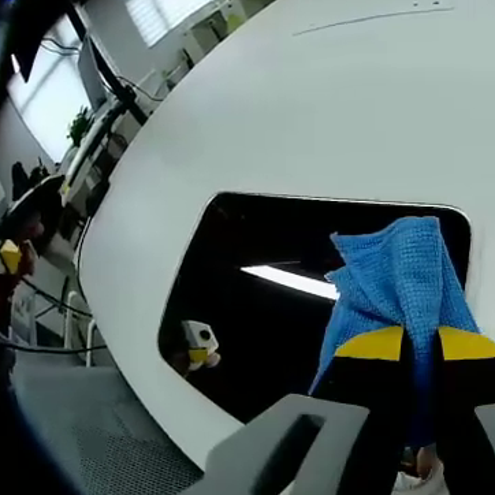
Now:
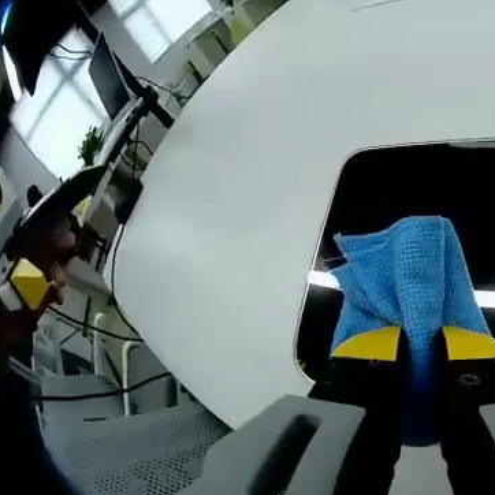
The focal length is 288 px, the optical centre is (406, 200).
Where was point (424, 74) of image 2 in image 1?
[291, 119]
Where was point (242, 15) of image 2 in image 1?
[239, 9]
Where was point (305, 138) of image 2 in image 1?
[200, 172]
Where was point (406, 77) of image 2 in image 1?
[278, 121]
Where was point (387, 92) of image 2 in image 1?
[260, 135]
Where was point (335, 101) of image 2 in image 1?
[228, 139]
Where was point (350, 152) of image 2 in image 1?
[217, 191]
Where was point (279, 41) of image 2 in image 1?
[230, 60]
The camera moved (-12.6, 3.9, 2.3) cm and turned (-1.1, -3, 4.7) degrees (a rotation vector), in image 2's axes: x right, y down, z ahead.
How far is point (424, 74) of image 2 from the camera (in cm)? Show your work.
Match in image 1: (291, 119)
Lens distortion: too large to triangulate
Depth ≈ 24.9 cm
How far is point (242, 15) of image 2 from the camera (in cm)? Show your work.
Match in image 1: (239, 9)
Lens distortion: too large to triangulate
Depth ≈ 274.0 cm
